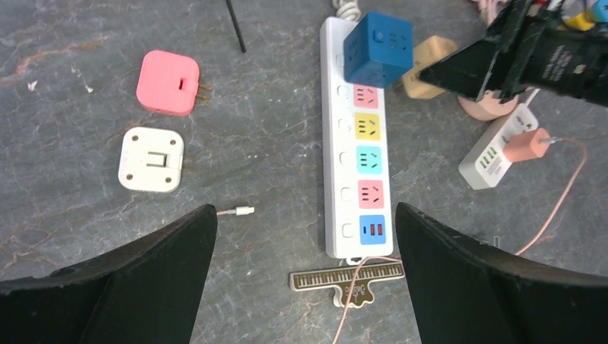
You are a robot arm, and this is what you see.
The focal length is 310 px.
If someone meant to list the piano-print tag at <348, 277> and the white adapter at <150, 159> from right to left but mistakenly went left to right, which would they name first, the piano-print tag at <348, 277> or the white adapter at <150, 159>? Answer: the white adapter
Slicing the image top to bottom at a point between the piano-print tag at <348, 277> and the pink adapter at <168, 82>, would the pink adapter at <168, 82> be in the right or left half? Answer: left
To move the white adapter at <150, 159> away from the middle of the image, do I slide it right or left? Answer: left
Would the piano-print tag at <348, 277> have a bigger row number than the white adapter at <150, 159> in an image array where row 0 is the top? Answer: yes
